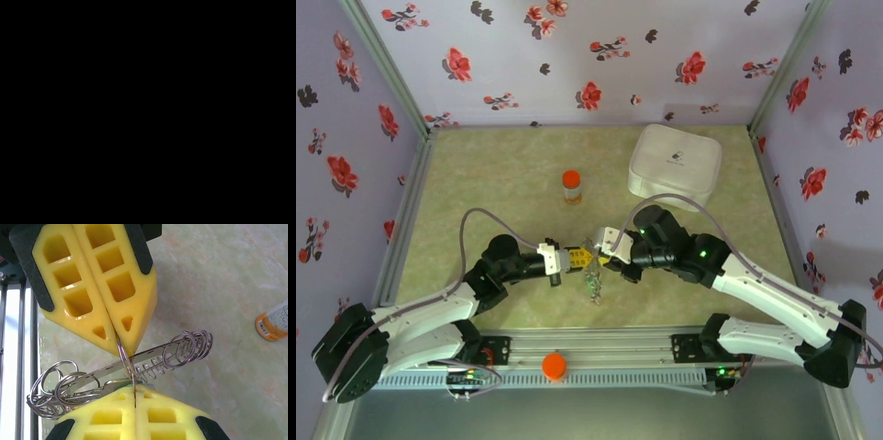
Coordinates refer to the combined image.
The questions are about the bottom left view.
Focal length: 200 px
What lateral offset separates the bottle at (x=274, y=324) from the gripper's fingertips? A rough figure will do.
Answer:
0.23 metres to the right
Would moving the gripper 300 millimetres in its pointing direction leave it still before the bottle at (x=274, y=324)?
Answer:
no
